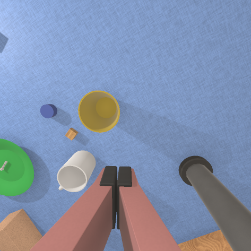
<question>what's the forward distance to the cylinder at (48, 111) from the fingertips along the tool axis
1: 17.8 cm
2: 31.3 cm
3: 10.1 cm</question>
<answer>2</answer>
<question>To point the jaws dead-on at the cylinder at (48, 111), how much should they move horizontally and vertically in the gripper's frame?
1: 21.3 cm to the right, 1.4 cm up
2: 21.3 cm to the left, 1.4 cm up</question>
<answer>2</answer>
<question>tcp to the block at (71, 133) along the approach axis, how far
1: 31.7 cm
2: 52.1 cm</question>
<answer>1</answer>
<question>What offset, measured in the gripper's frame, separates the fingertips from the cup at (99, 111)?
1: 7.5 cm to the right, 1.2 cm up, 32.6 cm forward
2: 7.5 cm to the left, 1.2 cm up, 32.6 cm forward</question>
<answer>2</answer>
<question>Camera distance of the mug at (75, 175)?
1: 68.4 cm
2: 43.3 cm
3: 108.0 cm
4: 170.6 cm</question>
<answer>2</answer>
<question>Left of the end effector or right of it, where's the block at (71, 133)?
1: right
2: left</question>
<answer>2</answer>
